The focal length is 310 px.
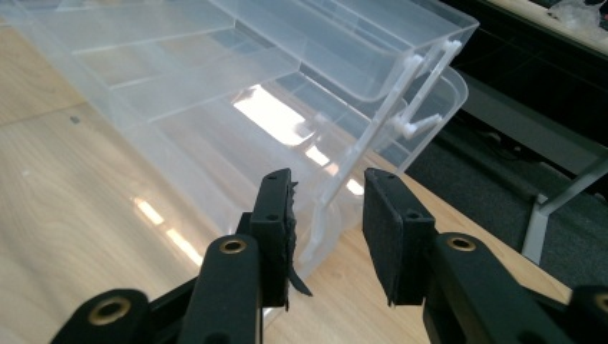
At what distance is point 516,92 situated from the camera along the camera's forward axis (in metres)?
1.471

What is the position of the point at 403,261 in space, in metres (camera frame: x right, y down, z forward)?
(0.024, 0.022, 0.075)

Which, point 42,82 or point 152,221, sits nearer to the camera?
point 152,221

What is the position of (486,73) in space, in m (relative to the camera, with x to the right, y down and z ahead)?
(0.906, -0.485, 1.531)

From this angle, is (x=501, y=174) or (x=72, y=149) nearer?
(x=72, y=149)

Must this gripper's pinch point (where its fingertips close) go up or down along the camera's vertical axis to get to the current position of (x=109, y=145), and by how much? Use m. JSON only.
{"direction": "up", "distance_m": 0.033}

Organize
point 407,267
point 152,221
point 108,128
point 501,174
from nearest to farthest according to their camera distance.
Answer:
1. point 407,267
2. point 152,221
3. point 108,128
4. point 501,174

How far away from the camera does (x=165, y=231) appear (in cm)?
26.3

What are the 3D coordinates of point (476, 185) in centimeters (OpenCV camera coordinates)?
(84.1, 6.7, 150.6)

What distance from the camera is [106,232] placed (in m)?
0.250

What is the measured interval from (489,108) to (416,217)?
5.295 feet

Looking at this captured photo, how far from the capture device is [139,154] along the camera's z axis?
1.025 feet

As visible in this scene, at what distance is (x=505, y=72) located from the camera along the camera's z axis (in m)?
1.475

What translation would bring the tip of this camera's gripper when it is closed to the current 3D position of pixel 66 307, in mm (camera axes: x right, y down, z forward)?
(-169, 85, 97)

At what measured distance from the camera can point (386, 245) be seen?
81 mm

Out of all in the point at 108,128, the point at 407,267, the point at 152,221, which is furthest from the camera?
the point at 108,128

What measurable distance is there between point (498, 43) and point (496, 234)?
879 mm

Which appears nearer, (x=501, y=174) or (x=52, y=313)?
(x=52, y=313)

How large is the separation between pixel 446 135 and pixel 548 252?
742mm

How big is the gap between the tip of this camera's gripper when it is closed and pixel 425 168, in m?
1.505

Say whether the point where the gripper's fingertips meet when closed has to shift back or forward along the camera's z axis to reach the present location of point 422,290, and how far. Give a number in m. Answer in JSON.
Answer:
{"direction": "back", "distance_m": 0.036}

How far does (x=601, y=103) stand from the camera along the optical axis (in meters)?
1.263

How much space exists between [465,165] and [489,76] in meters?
0.452

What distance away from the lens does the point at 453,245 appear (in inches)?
2.64

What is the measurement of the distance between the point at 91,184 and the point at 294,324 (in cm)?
21.5

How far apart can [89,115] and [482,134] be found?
1.957 meters

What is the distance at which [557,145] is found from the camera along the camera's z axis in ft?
4.398
